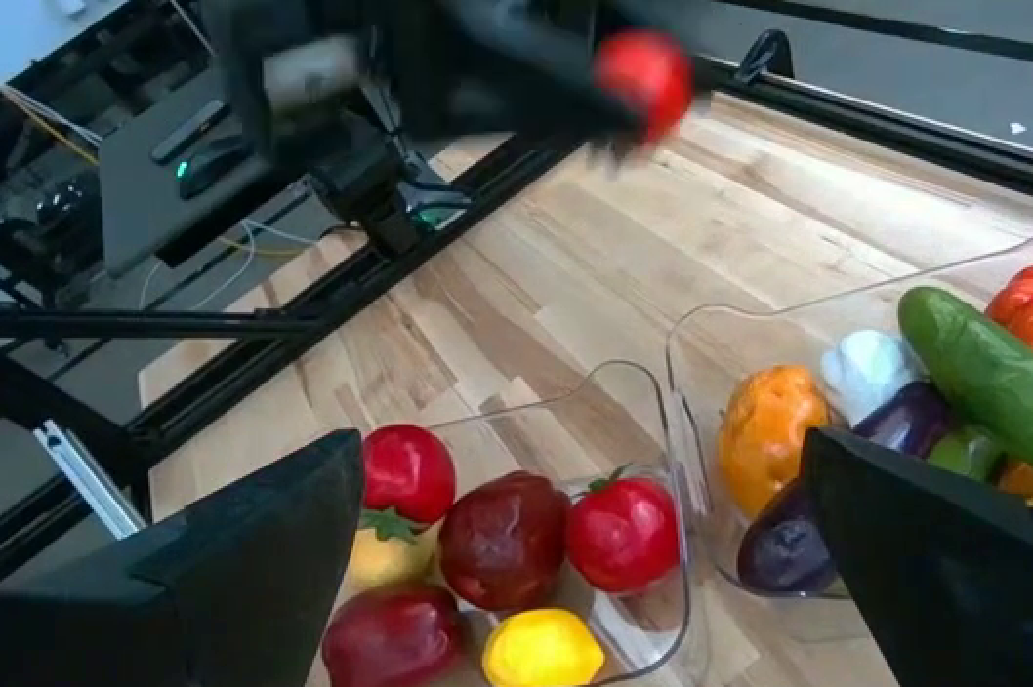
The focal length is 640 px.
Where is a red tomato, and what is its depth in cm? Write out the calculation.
Pixel: (621, 527)
Endpoints: (622, 479), (622, 592)
Apparent span = 592 - 479 = 113 px
Physical span ~ 6.1 cm
Distance from the camera = focal length * physical span / apparent span = 640 * 6.1 / 113 = 34.5 cm
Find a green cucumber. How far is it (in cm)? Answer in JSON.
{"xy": [1012, 393], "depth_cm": 27.8}
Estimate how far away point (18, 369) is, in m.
0.555
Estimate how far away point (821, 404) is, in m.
0.365
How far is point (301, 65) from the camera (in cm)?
17.7
